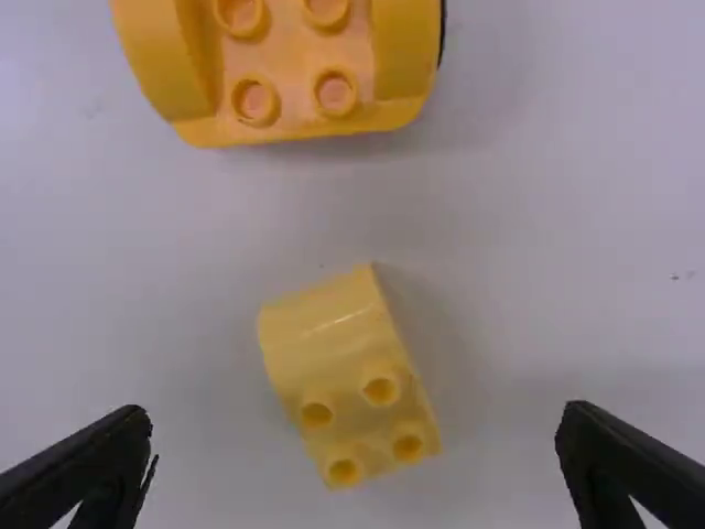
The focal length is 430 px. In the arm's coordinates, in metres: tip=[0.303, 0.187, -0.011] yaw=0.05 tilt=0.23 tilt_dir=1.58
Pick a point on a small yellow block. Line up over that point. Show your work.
Small yellow block: pixel (353, 381)
Where the gripper would land: (356, 419)
Offset right in the image ≈ -0.001 m
Offset up in the image ≈ 0.009 m
Image right, in the arm's axes = (cos(yaw), sin(yaw)) = (cos(0.05), sin(0.05)) = (0.999, 0.050)
Image up, in the arm's axes = (-sin(yaw), cos(yaw)) = (-0.050, 0.999)
Move = offset right × image right + offset up × image up = -0.001 × (0.999, 0.050) + 0.009 × (-0.050, 0.999) = (-0.001, 0.009) m
Goal = tip + move = (0.303, 0.187) + (-0.001, 0.009) = (0.302, 0.196) m
Distance to move = √((-0.001)² + 0.009²) = 0.009 m
Lined up before moving (within 0.02 m)? 0.009 < 0.02, so yes
